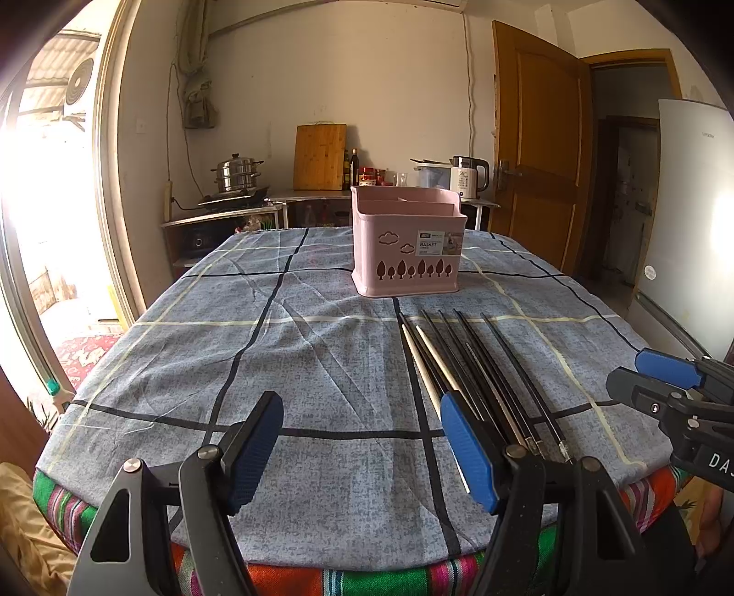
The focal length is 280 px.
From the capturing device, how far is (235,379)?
0.763 feet

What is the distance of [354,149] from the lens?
4.908 ft

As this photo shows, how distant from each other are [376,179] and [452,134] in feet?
2.016

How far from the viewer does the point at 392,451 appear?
17.7 cm

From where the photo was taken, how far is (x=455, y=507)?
138 mm

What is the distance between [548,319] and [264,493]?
0.377 metres

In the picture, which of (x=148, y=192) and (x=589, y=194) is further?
(x=589, y=194)

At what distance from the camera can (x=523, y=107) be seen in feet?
3.464

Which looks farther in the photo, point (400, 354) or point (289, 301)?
point (289, 301)

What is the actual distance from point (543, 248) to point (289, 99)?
74.33 inches

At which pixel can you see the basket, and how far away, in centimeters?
[406, 243], 34.8 centimeters

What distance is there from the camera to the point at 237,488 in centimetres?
6.2

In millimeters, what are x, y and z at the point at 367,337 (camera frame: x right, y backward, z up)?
(4, -292, -17)

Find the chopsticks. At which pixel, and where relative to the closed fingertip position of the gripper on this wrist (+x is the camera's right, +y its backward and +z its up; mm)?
(477, 376), offset (104, -109, -16)

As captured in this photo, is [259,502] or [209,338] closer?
[259,502]

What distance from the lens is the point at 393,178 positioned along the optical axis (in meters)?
1.534

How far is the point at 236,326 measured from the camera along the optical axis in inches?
12.12

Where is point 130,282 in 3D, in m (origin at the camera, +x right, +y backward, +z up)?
(-1.219, -1.085, 0.204)

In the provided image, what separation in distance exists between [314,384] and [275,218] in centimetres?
132.4
